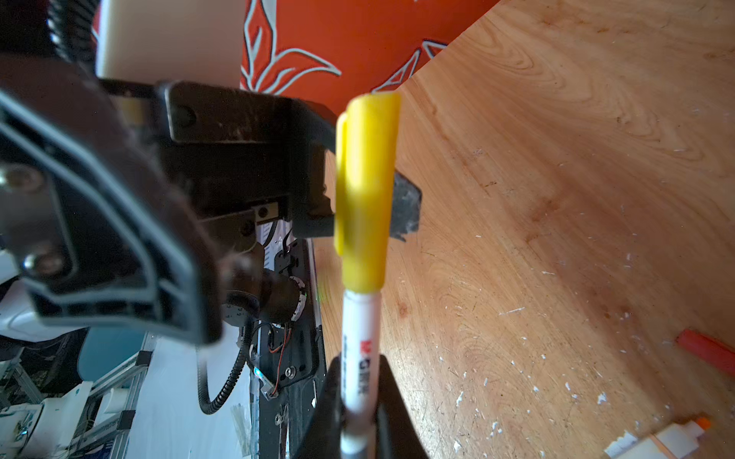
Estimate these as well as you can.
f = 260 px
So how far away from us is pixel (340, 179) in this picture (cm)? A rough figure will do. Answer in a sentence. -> I'd say 6 cm.
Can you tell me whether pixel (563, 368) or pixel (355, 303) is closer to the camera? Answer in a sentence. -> The closer one is pixel (355, 303).
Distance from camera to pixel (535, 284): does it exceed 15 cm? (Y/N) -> Y
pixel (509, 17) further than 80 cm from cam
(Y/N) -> N
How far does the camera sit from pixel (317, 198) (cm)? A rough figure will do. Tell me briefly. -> 13 cm, roughly.
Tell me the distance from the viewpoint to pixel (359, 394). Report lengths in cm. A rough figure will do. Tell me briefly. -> 7 cm or so.
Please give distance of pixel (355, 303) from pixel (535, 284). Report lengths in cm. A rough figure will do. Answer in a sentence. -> They're about 23 cm apart.
